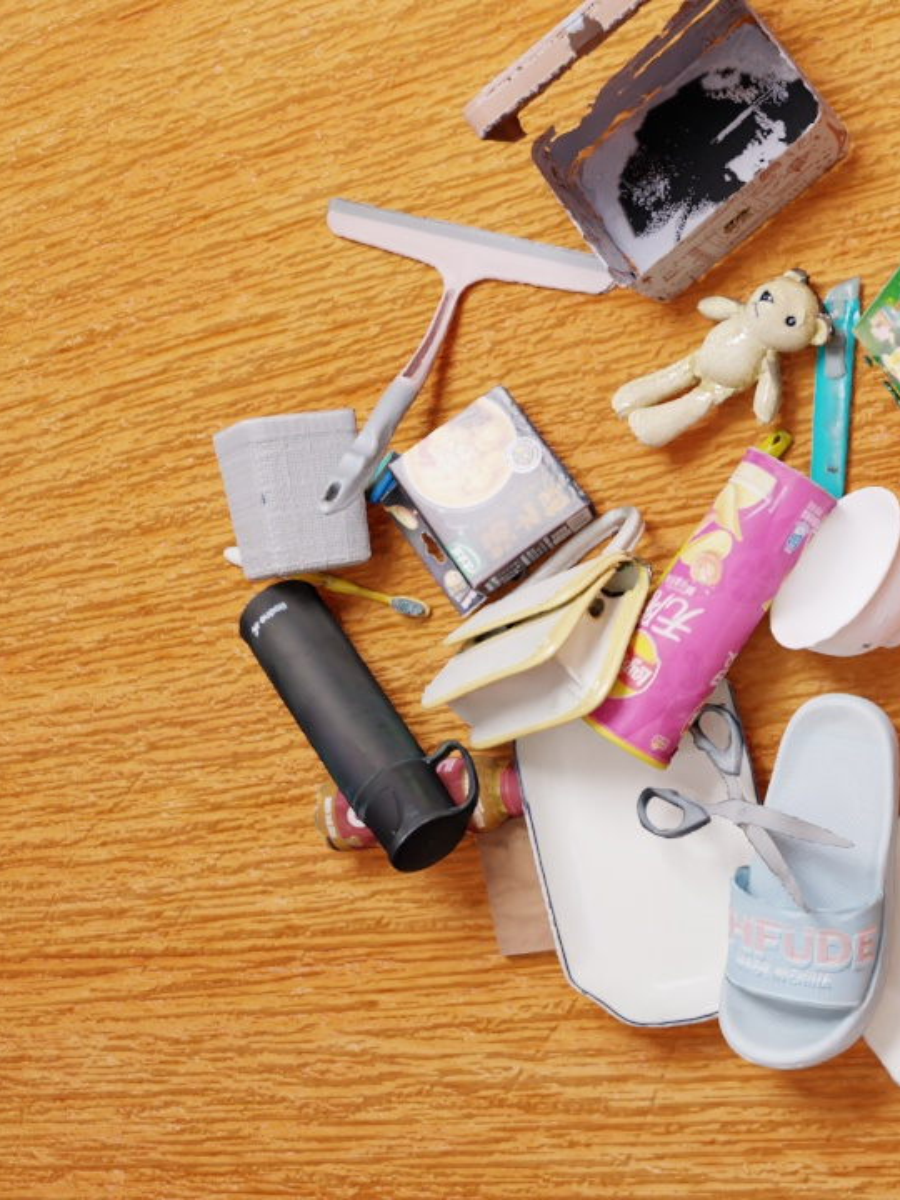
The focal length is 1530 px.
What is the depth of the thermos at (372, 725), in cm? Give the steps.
Opposite edges: (256, 594), (457, 843)
Physical span across the line of sight ≈ 23.3 cm
Span in pixels = sqrt((457 - 256)^2 + (843 - 594)^2) = 320 px
Depth = focal length * physical span / span in pixels = 1530 * 23.3 / 320 = 111.4 cm
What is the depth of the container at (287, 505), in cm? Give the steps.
Opposite edges: (278, 415), (302, 573)
Physical span across the line of sight ≈ 11.9 cm
Span in pixels = sqrt((302 - 278)^2 + (573 - 415)^2) = 160 px
Depth = focal length * physical span / span in pixels = 1530 * 11.9 / 160 = 113.8 cm
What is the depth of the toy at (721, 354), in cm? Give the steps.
Opposite edges: (802, 269), (642, 444)
Physical span across the line of sight ≈ 15.9 cm
Span in pixels = sqrt((802 - 642)^2 + (444 - 269)^2) = 237 px
Depth = focal length * physical span / span in pixels = 1530 * 15.9 / 237 = 102.6 cm
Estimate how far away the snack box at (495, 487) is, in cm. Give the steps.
Opposite edges: (416, 553), (551, 450)
Physical span across the line of sight ≈ 12.2 cm
Span in pixels = sqrt((551 - 416)^2 + (553 - 450)^2) = 170 px
Depth = focal length * physical span / span in pixels = 1530 * 12.2 / 170 = 109.8 cm
